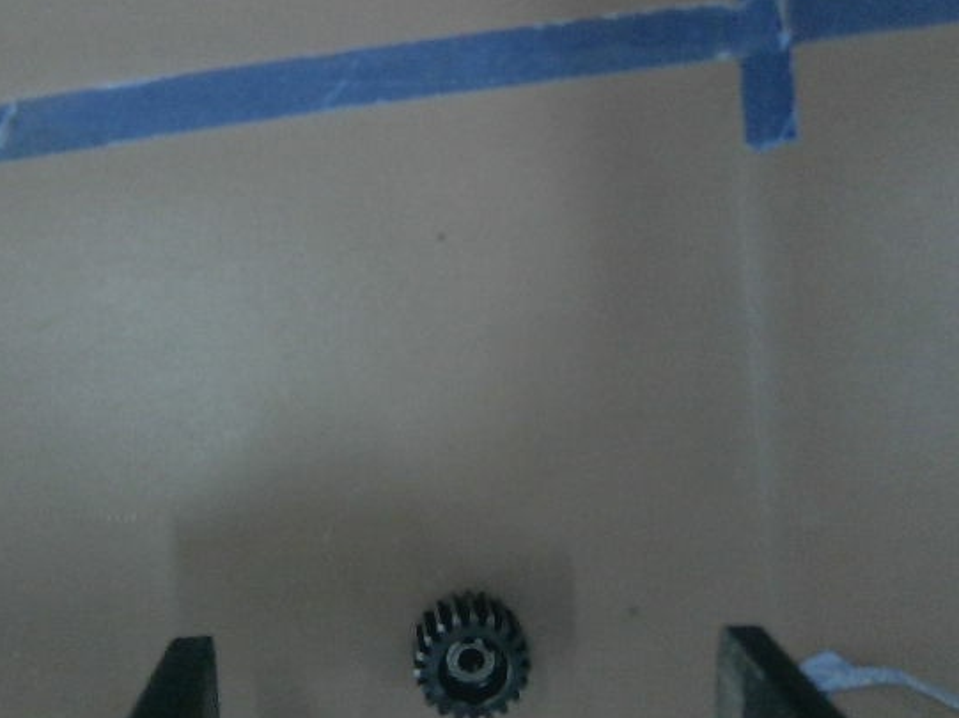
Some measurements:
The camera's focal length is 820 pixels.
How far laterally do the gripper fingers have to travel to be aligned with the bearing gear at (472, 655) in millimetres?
right by 2 millimeters
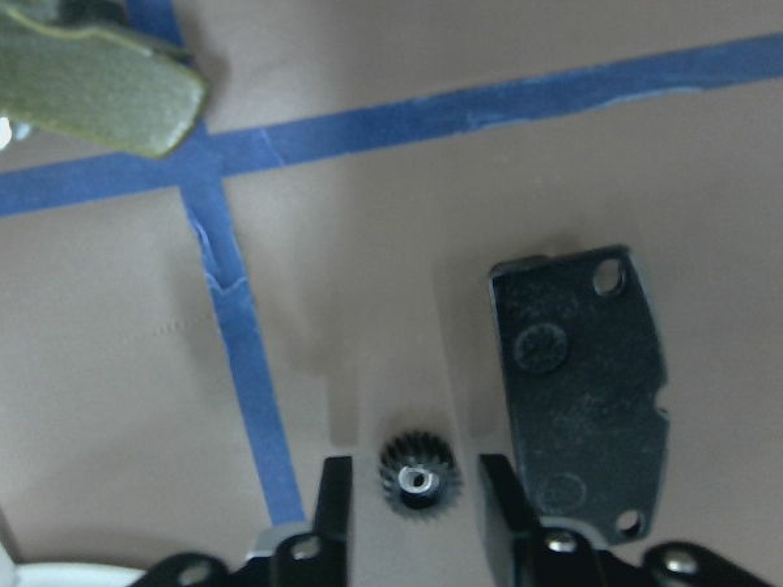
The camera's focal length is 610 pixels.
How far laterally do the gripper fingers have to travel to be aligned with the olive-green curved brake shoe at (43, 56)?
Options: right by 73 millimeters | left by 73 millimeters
left by 73 millimeters
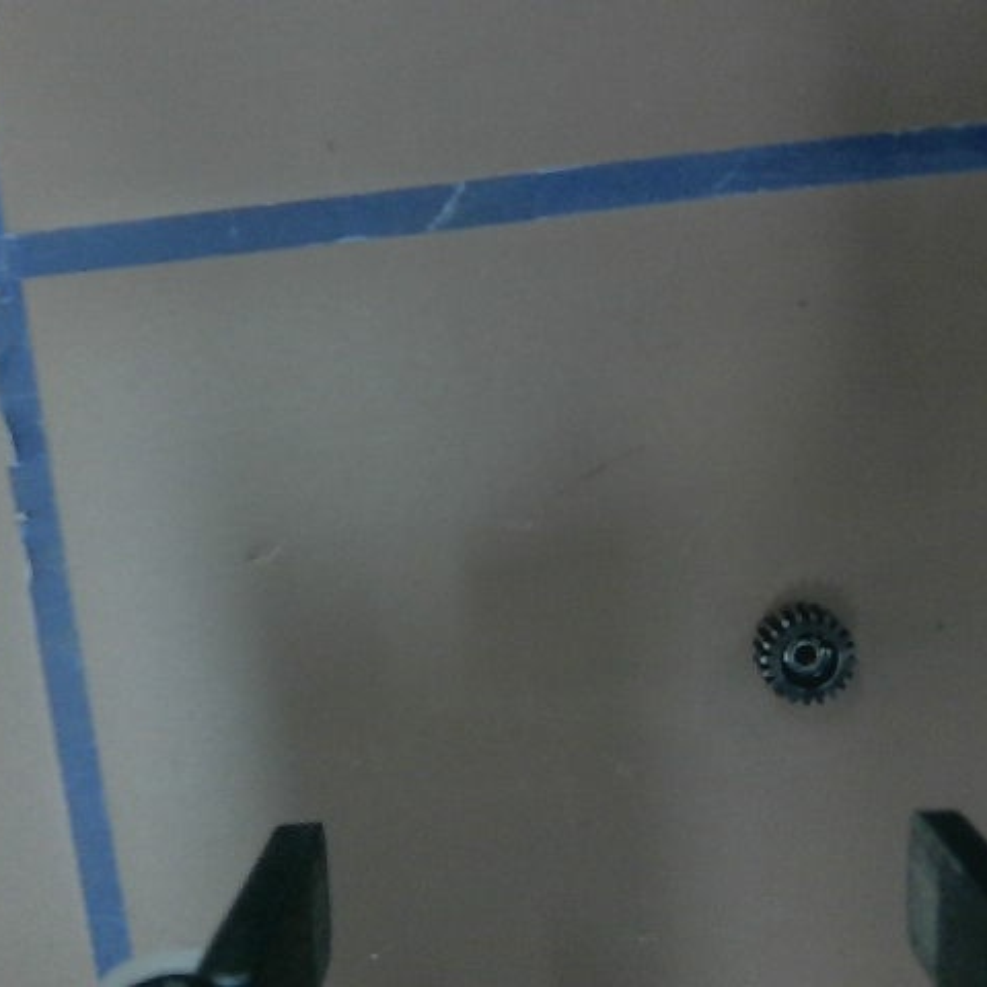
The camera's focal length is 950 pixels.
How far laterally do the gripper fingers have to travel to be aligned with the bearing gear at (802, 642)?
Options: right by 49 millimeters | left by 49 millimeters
right by 49 millimeters
